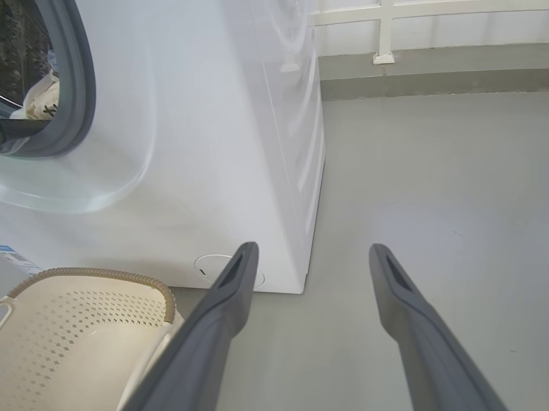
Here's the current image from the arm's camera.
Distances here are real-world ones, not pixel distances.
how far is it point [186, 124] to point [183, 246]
distance from point [186, 124] to point [183, 246] is roughly 20 centimeters

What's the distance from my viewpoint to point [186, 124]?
In this image, the depth of point [186, 124] is roughly 25 centimeters.

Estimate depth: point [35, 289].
The depth of point [35, 289] is 43 centimeters.

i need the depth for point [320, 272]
Along the camera's viewing axis, point [320, 272] is 48 centimeters out.

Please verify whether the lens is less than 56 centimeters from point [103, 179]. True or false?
true

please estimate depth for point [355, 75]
The depth of point [355, 75] is 87 centimeters.

